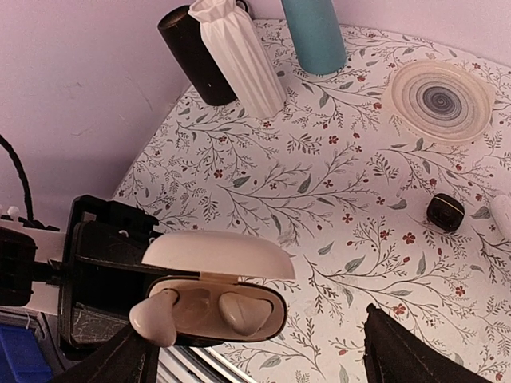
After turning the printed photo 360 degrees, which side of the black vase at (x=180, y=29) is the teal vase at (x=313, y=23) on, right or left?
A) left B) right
B
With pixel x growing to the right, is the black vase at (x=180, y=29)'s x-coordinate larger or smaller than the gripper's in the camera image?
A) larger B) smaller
B
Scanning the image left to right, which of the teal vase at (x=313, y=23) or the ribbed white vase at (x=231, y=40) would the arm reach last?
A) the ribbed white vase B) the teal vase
B
